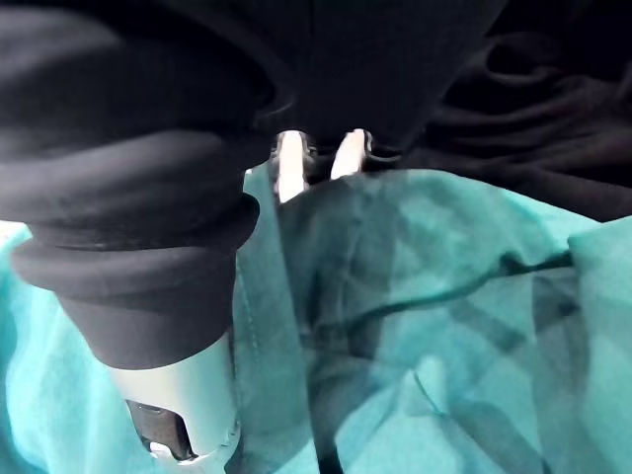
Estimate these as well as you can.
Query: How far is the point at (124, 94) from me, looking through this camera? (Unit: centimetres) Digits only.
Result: 4
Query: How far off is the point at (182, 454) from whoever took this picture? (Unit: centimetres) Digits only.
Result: 8
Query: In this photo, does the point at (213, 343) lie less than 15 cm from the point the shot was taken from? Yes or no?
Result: yes
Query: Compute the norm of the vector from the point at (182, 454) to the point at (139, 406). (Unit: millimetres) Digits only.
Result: 21
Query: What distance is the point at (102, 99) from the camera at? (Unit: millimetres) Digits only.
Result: 36
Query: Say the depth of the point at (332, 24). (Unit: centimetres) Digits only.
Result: 6
